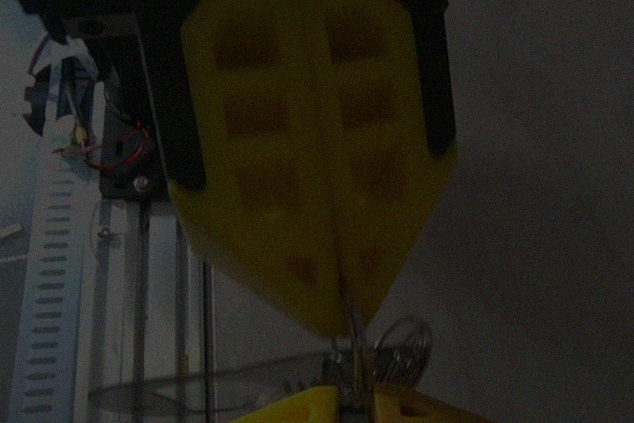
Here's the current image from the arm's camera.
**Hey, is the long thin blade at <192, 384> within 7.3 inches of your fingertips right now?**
no

